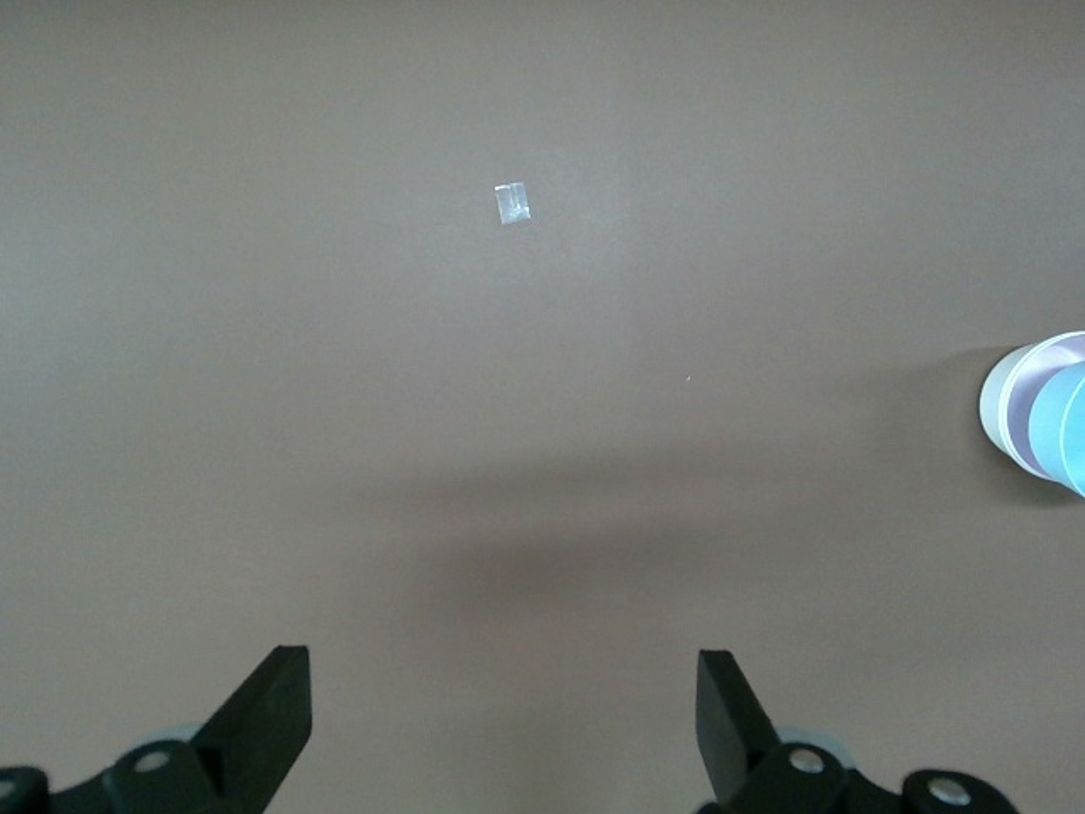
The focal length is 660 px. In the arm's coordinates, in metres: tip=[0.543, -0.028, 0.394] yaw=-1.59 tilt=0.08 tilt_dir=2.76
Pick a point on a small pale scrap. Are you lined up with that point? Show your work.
Small pale scrap: at (514, 207)
Going straight down, the gripper lands at: (549, 410)
Error right in the image: about -0.026 m
Error up in the image: about 0.166 m
Image right, in the arm's axes = (cos(yaw), sin(yaw)) = (cos(-1.59), sin(-1.59)) = (-0.019, -1.000)
Image up, in the arm's axes = (-sin(yaw), cos(yaw)) = (1.000, -0.019)
Move = error right * image right + error up * image up = -0.026 * (-0.019, -1.000) + 0.166 * (1.000, -0.019) = (0.166, 0.023) m
Target = tip + move = (0.543, -0.028) + (0.166, 0.023) = (0.709, -0.005) m
Distance to move = sqrt(0.166^2 + 0.023^2) = 0.168 m
Lined up (within 0.02 m)? 0.168 >= 0.02, so no
